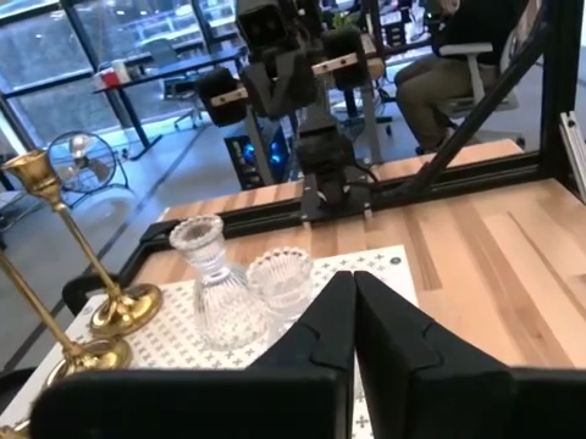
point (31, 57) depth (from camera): 177.8 in.
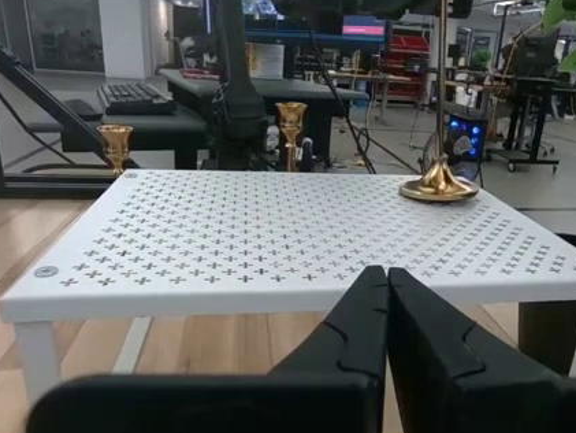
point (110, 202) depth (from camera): 12.0 in.
